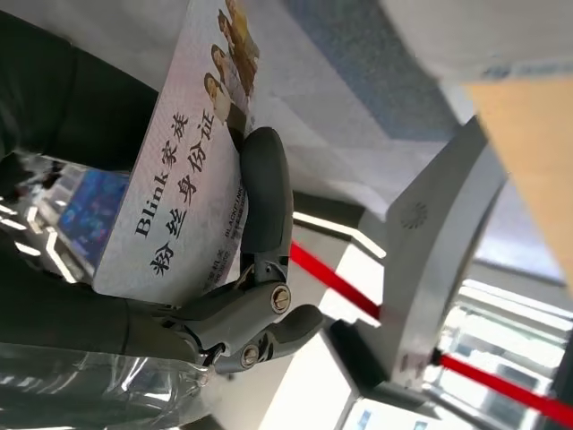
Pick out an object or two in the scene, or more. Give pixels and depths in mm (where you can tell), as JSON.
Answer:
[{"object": "ID card", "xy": [185, 178]}, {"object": "grey monitor stand", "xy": [444, 233], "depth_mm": 1228}]

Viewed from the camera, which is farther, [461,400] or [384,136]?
[461,400]

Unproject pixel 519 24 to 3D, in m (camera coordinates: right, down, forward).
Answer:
(0.076, -0.063, 0.134)

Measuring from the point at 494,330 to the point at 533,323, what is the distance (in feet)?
1.000

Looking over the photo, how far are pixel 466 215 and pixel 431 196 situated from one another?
0.425 ft

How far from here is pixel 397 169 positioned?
2.438m

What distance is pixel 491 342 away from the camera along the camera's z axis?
3.657 m

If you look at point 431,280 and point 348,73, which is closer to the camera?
point 431,280

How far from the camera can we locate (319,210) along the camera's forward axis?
12.626 feet

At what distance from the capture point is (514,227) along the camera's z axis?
253.7cm

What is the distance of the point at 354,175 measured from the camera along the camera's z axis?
2.886 meters

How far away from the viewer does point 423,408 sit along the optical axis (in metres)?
1.254

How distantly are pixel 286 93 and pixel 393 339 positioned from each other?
147.1cm

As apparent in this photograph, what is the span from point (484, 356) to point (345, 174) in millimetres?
2196

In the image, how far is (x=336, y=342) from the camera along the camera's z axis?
44.84 inches

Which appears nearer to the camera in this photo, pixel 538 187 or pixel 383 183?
pixel 538 187

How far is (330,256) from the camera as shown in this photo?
3.554 m

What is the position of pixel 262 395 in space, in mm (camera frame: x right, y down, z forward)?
(-206, 1530, 3233)
